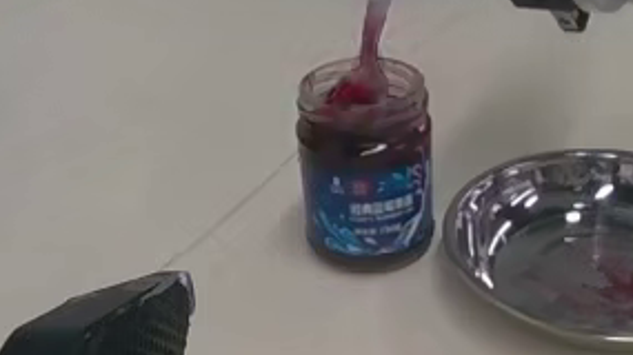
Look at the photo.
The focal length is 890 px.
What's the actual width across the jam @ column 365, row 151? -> Something like 5.2 cm.
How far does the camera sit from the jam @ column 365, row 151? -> I'd say 34.3 cm.
